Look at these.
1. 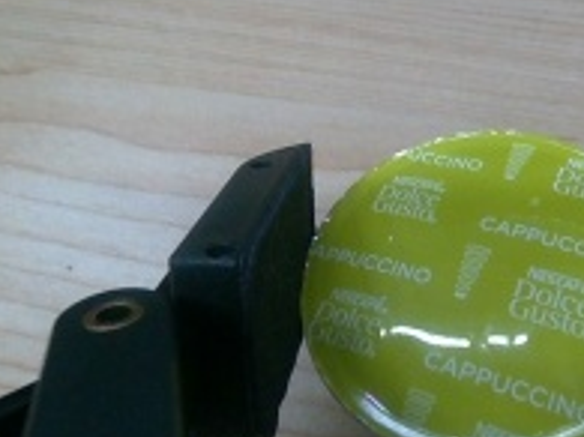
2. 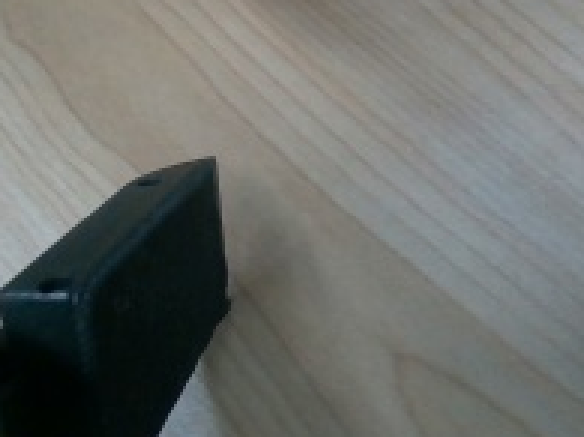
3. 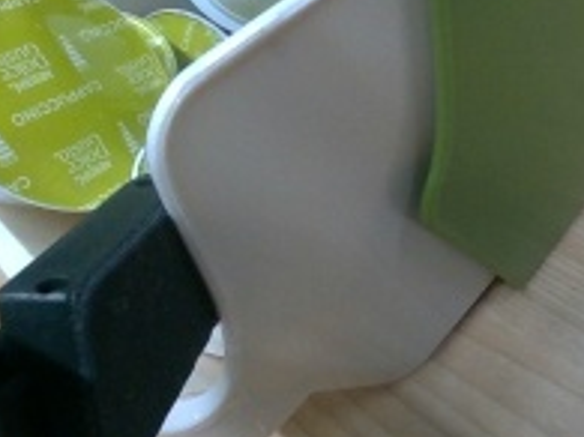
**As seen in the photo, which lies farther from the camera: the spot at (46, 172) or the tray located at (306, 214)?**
The spot at (46, 172).

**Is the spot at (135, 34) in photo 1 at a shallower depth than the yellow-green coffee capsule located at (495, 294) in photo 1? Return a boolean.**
False

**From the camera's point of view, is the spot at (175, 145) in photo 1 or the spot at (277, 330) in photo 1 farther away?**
The spot at (175, 145) in photo 1.

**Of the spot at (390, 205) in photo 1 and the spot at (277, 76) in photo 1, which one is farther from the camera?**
The spot at (277, 76) in photo 1.

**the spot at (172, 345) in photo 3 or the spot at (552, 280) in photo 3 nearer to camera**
The spot at (172, 345) in photo 3.

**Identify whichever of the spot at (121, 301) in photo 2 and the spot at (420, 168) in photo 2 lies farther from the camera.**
The spot at (420, 168) in photo 2.

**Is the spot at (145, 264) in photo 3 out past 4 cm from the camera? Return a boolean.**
True

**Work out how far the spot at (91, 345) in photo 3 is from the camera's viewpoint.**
Around 6.5 cm.

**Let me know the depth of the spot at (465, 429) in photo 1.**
Around 6.8 cm.

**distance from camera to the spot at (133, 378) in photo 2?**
Around 7.2 cm.

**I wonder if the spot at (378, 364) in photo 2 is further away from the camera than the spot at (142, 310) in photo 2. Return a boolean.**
True

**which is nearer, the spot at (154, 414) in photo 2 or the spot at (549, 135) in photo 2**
The spot at (154, 414) in photo 2.

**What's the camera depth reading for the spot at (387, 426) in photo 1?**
Around 7.2 cm.

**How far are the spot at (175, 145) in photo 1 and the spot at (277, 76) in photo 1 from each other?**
Around 3.1 cm.

